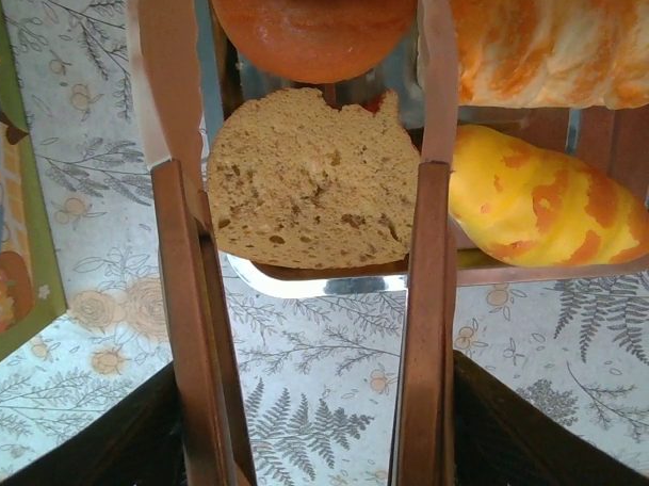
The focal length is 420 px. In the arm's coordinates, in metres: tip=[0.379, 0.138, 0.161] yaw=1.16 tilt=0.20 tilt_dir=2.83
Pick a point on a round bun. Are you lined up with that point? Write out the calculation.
Round bun: pixel (308, 17)
Spot straight below the gripper: (319, 233)
Gap right in the image ≈ -0.003 m
Gap up in the image ≈ 0.096 m
Image right, in the arm's axes = (cos(yaw), sin(yaw)) = (cos(1.16), sin(1.16)) = (0.399, 0.917)
Image up, in the arm's axes = (-sin(yaw), cos(yaw)) = (-0.917, 0.399)
Move = gap right · image right + gap up · image up = -0.003 · (0.399, 0.917) + 0.096 · (-0.917, 0.399) = (-0.089, 0.036) m
Target = tip + move = (0.379, 0.138) + (-0.089, 0.036) = (0.290, 0.174) m
Distance to move = √((-0.089)² + 0.036²) = 0.096 m
Lined up (within 0.02 m)? 0.096 ≥ 0.02, so no
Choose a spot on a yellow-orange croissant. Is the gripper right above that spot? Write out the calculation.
Yellow-orange croissant: pixel (532, 204)
Spot straight below the gripper: (319, 233)
Gap right in the image ≈ 0.101 m
Gap up in the image ≈ 0.017 m
Image right, in the arm's axes = (cos(yaw), sin(yaw)) = (cos(1.16), sin(1.16)) = (0.399, 0.917)
Image up, in the arm's axes = (-sin(yaw), cos(yaw)) = (-0.917, 0.399)
Move = gap right · image right + gap up · image up = 0.101 · (0.399, 0.917) + 0.017 · (-0.917, 0.399) = (0.025, 0.099) m
Target = tip + move = (0.379, 0.138) + (0.025, 0.099) = (0.404, 0.237) m
Distance to move = √(0.025² + 0.099²) = 0.102 m
Lined up (within 0.02 m)? 0.102 ≥ 0.02, so no
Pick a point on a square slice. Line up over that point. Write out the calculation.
Square slice: pixel (308, 187)
Spot straight below the gripper: (319, 233)
Gap right in the image ≈ -0.005 m
Gap up in the image ≈ 0.024 m
Image right, in the arm's axes = (cos(yaw), sin(yaw)) = (cos(1.16), sin(1.16)) = (0.399, 0.917)
Image up, in the arm's axes = (-sin(yaw), cos(yaw)) = (-0.917, 0.399)
Move = gap right · image right + gap up · image up = -0.005 · (0.399, 0.917) + 0.024 · (-0.917, 0.399) = (-0.024, 0.005) m
Target = tip + move = (0.379, 0.138) + (-0.024, 0.005) = (0.355, 0.143) m
Distance to move = √((-0.024)² + 0.005²) = 0.025 m
Lined up before moving (within 0.02 m)? 0.025 ≥ 0.02, so no
